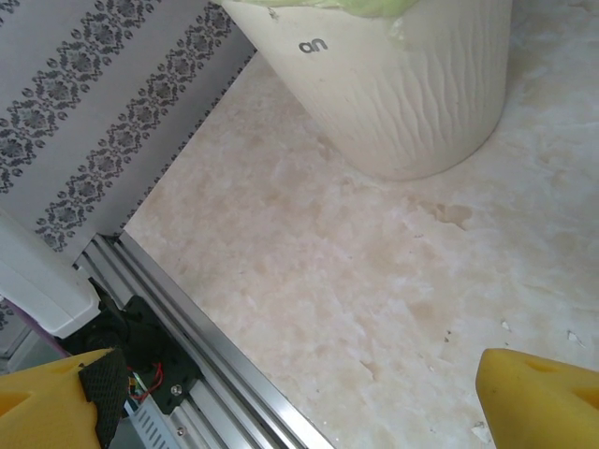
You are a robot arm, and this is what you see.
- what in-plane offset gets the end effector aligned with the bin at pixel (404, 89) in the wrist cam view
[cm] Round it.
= 9 to the right; 4 up
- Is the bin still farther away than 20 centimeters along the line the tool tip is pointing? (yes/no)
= yes
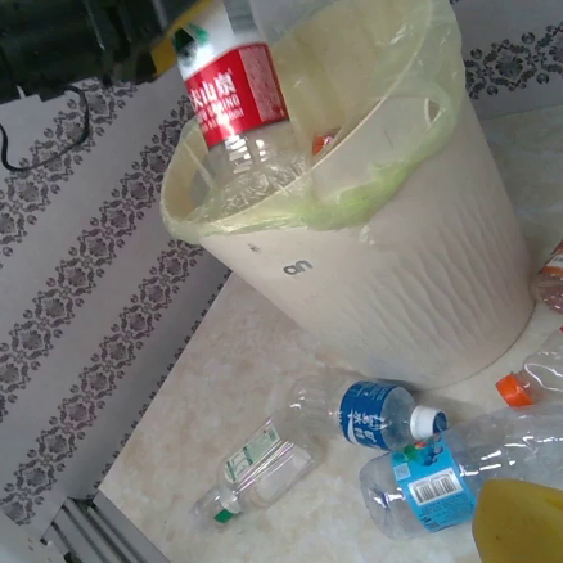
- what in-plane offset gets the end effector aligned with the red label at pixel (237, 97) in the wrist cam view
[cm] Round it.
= 1 to the right; 6 up
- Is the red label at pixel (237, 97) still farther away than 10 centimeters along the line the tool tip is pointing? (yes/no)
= yes
